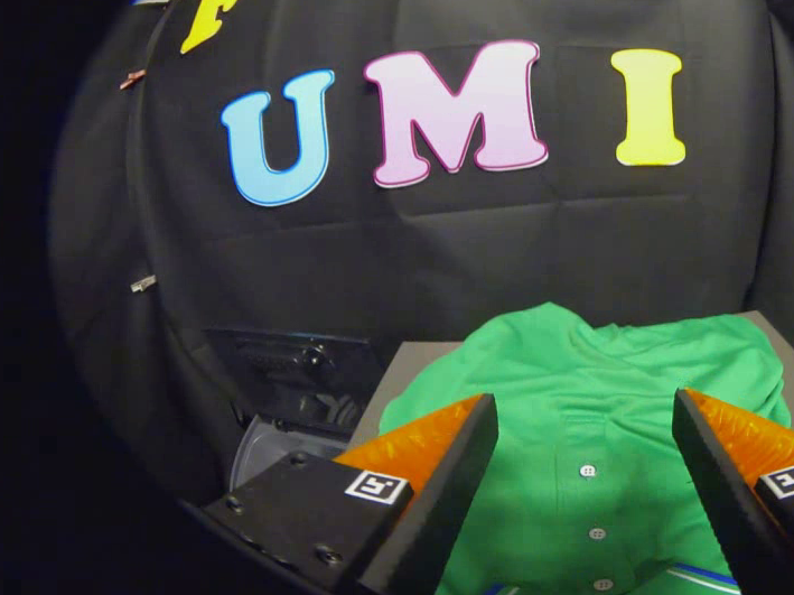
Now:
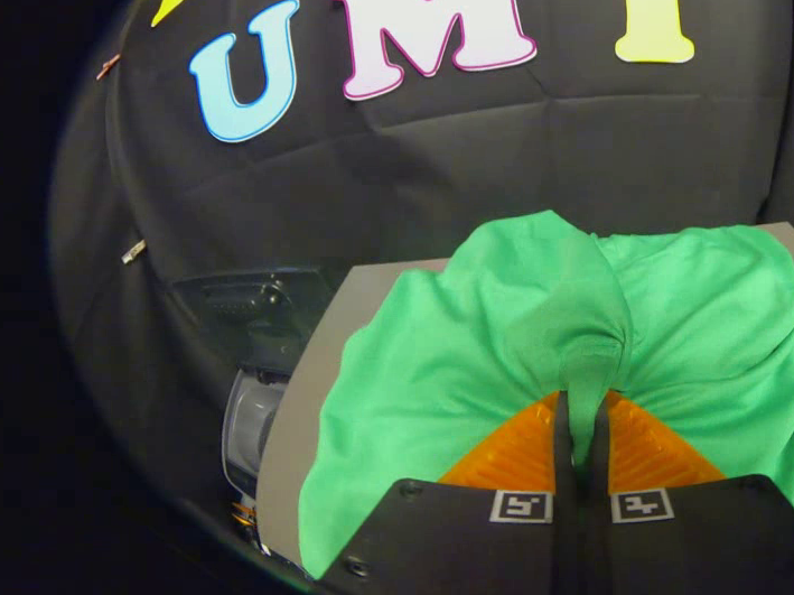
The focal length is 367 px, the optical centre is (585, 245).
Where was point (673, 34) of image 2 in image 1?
[667, 136]
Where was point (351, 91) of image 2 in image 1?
[381, 178]
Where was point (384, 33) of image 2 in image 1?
[414, 124]
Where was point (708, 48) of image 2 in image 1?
[697, 148]
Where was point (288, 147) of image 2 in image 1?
[317, 221]
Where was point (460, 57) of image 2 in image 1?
[481, 157]
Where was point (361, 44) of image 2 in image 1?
[392, 132]
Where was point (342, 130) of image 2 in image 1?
[369, 213]
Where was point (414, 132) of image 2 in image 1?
[436, 224]
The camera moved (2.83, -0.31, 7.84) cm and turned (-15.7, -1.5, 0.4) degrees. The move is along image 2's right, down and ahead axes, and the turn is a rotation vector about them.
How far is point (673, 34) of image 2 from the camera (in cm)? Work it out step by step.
Same point in image 1: (667, 136)
Lens distortion: too large to triangulate
Depth ≈ 57.0 cm
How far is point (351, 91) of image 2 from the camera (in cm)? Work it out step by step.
Same point in image 1: (381, 178)
Lens distortion: too large to triangulate
Depth ≈ 51.0 cm
